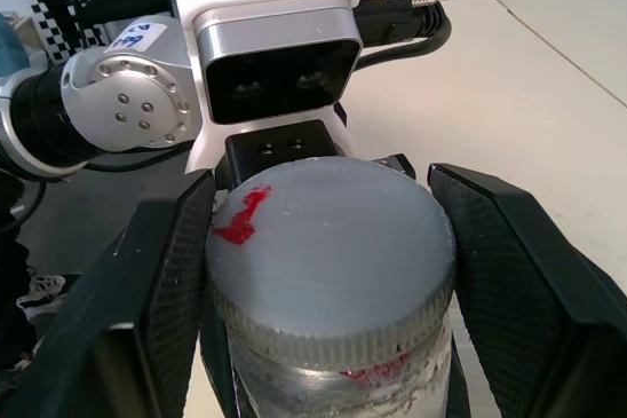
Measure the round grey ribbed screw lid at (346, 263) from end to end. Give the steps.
Actual size ≈ 4.4 cm
Endpoints: (208, 263), (453, 263)
Apparent size = 453 - 208 = 245 px
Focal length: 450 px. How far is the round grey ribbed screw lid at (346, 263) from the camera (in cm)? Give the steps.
Depth = focal length * actual size / apparent size = 450 * 4.4 / 245 = 8.1 cm
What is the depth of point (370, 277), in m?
0.077
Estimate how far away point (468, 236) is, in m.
0.085
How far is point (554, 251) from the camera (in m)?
0.064
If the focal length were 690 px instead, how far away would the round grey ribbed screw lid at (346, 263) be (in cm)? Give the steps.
Depth = focal length * actual size / apparent size = 690 * 4.4 / 245 = 12.4 cm
